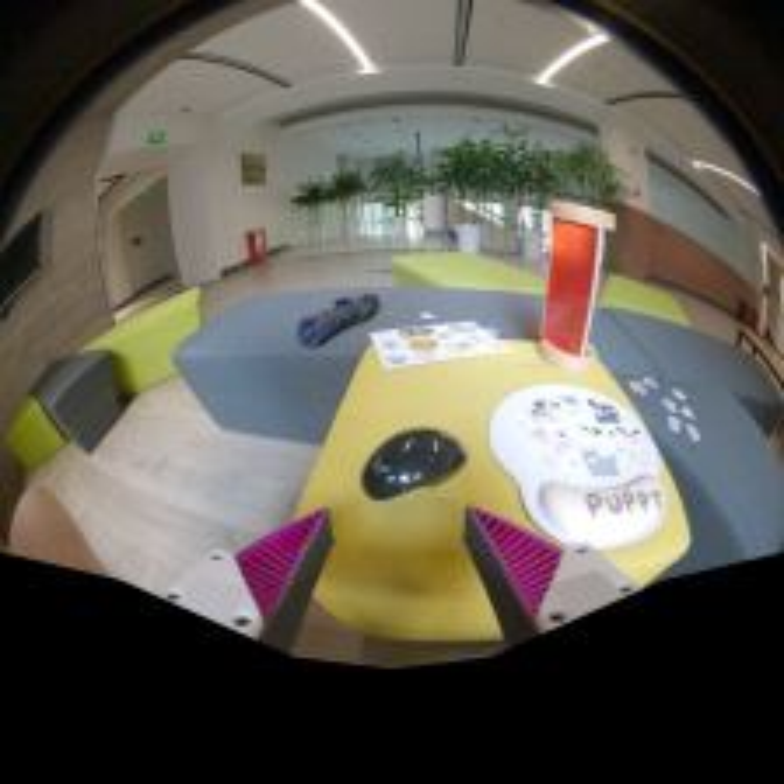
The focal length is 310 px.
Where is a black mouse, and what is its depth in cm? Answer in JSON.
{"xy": [414, 460], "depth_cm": 25.9}
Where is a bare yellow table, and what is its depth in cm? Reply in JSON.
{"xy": [369, 526], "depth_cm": 23.9}
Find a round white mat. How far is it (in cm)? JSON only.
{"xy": [579, 453], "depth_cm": 27.5}
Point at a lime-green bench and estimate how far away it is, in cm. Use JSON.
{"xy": [141, 341], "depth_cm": 114.2}
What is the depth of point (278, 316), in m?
0.83
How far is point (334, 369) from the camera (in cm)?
64.2
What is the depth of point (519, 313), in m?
0.73
